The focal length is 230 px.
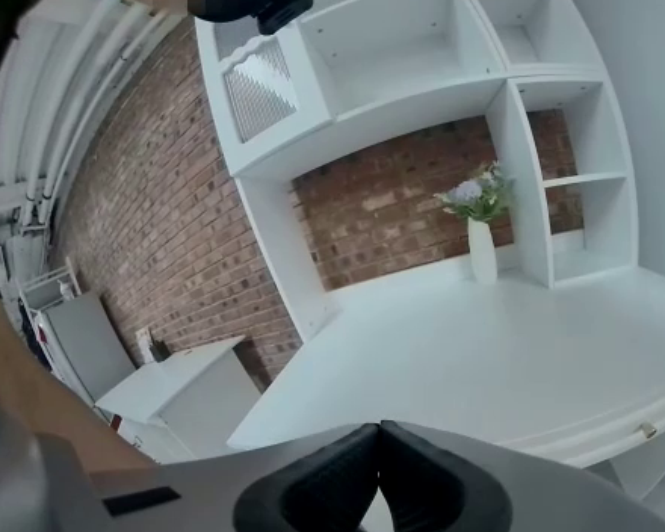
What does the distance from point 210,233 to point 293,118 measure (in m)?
0.757

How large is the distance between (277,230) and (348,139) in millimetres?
325

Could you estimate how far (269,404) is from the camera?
0.416 metres

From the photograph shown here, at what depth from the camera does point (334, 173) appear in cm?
80.9

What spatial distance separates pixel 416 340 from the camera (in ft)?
1.439

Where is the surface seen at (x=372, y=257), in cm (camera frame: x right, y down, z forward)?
(14.5, -3.3, 83.4)

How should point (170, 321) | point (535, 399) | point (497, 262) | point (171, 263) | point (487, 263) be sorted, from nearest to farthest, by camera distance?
point (535, 399)
point (487, 263)
point (497, 262)
point (171, 263)
point (170, 321)

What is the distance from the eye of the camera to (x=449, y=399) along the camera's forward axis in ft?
0.839

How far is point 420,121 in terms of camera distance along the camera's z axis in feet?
1.897

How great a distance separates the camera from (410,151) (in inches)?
27.97

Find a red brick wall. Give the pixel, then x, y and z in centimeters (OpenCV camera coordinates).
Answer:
(387,198), at (18.3, -23.6, 77.0)

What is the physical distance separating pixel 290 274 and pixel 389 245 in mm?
357

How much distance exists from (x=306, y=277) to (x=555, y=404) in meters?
0.710

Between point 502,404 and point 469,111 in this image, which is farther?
point 469,111

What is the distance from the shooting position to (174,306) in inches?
50.58

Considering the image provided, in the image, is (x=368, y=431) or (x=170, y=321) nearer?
(x=368, y=431)

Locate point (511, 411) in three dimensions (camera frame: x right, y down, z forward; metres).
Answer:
(0.217, 0.176, 0.189)

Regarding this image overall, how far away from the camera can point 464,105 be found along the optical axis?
1.606ft
